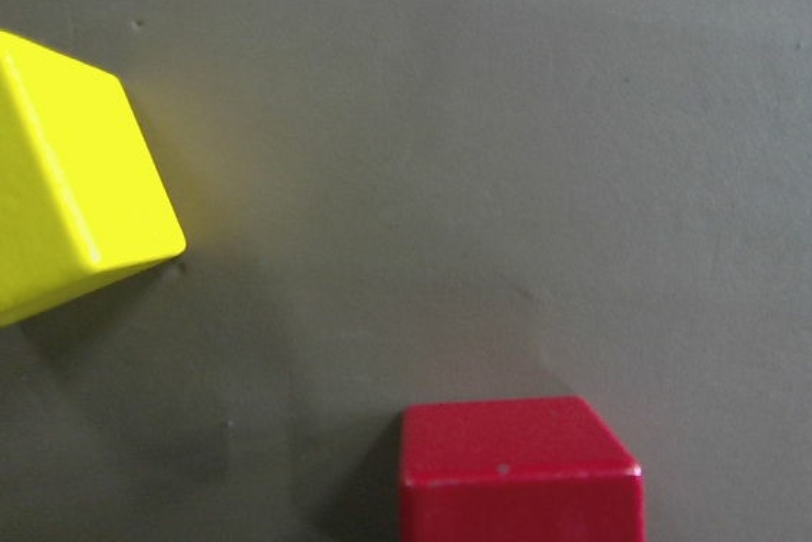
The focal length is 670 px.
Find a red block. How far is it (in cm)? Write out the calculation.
Location: (493, 470)
Endpoints: (401, 469), (640, 469)
Apparent size = 640 - 401 = 239 px
True size: about 4.7 cm
Distance = focal length * true size / apparent size = 670 * 4.7 / 239 = 13.2 cm
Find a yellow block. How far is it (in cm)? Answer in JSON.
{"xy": [88, 219], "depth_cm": 12.7}
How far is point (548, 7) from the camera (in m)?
0.18
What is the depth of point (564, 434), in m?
0.15
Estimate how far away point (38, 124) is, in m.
0.12
